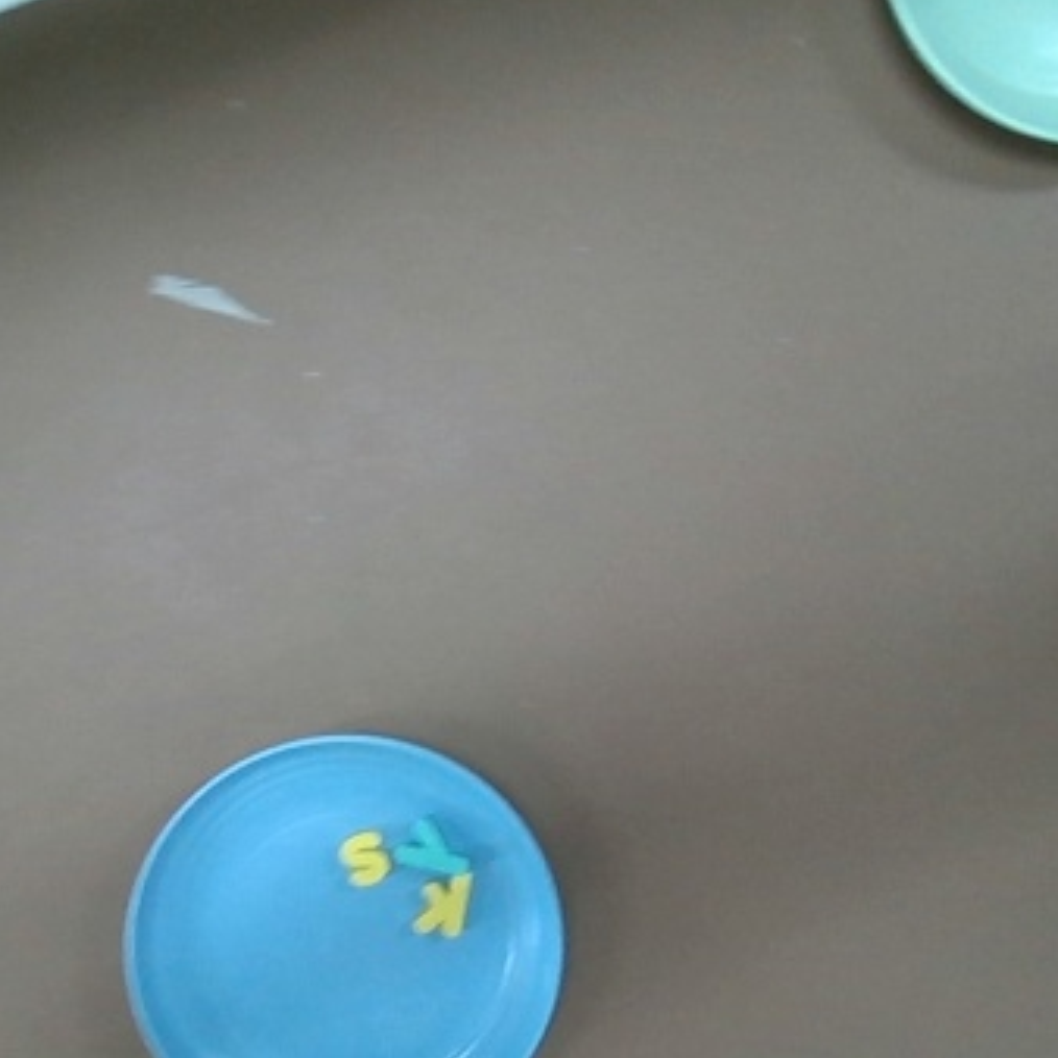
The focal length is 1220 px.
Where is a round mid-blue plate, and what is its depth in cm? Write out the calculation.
Pixel: (339, 996)
Edge pixels: (126, 948), (561, 948)
Size in pixels = 561 - 126 = 435 px
Real size: about 19.8 cm
Depth = focal length * real size / size in pixels = 1220 * 19.8 / 435 = 55.5 cm
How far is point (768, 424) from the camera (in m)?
0.57
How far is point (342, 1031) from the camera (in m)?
0.57
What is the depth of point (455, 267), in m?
0.56
